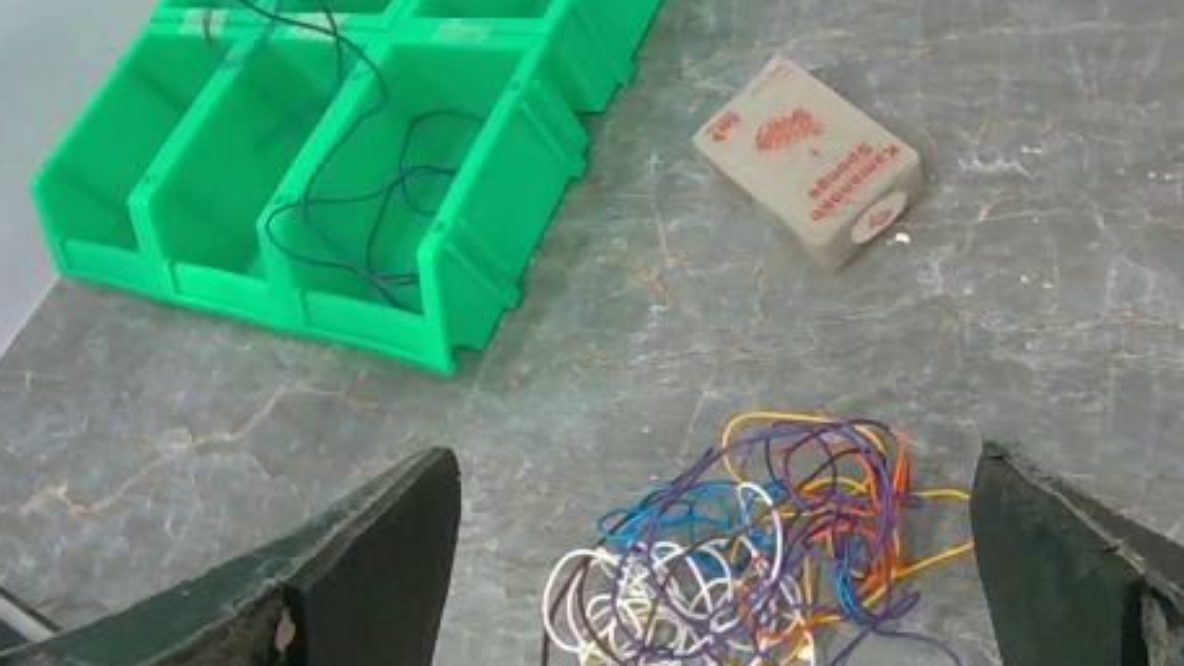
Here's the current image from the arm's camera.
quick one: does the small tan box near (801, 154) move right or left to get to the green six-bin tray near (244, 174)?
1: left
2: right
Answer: 1
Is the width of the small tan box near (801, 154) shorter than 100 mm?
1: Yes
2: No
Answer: 1
